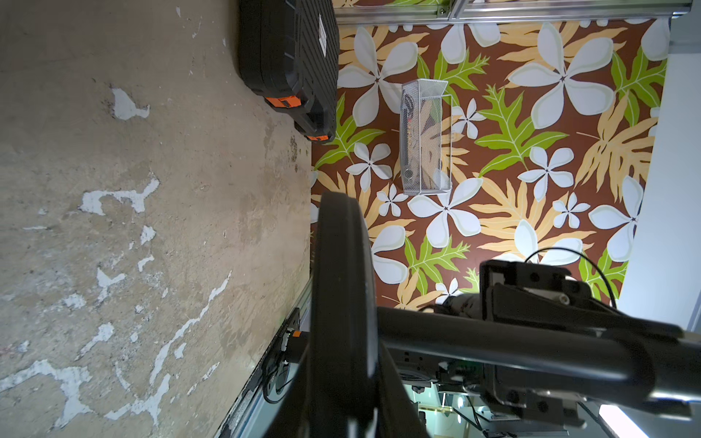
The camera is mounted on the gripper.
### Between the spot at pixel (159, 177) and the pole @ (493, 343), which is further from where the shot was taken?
The spot at pixel (159, 177)

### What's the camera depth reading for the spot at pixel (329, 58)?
0.552 m

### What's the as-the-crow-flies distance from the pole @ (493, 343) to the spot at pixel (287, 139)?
0.508 m

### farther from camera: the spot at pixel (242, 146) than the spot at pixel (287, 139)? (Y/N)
N

